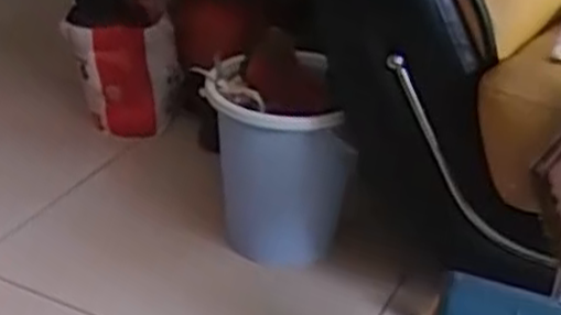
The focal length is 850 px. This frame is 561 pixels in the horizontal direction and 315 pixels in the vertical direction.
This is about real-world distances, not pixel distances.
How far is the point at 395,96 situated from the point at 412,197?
16.3 cm

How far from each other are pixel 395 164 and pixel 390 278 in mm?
219

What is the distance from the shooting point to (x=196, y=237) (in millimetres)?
1398

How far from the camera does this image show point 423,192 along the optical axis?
1142 millimetres

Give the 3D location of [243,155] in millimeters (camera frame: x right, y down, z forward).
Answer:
(-57, -3, 1293)

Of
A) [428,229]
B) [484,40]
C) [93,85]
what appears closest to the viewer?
[484,40]

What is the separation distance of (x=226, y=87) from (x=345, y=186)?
0.234m

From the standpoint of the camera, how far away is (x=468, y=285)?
3.030 feet

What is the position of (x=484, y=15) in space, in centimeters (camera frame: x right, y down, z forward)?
(23.7, -16.4, 99.4)

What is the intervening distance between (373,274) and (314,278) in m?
0.097

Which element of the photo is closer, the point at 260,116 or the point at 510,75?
the point at 510,75

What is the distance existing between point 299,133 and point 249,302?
0.245 meters

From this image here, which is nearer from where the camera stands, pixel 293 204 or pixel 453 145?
pixel 453 145

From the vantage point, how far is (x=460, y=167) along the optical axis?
105.7cm

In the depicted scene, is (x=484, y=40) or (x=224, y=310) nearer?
(x=484, y=40)

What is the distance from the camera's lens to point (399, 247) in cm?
125.0

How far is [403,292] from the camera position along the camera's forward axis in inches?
49.55

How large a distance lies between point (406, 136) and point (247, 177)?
30.2 cm

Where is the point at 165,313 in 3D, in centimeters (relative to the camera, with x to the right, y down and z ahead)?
(-16.2, 22.0, 121.0)

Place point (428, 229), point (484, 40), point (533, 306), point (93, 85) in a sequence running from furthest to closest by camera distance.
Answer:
point (93, 85) > point (428, 229) > point (484, 40) > point (533, 306)

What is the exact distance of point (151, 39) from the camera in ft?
5.481

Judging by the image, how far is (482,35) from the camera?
1.010 meters

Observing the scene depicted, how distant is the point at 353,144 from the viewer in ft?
4.026
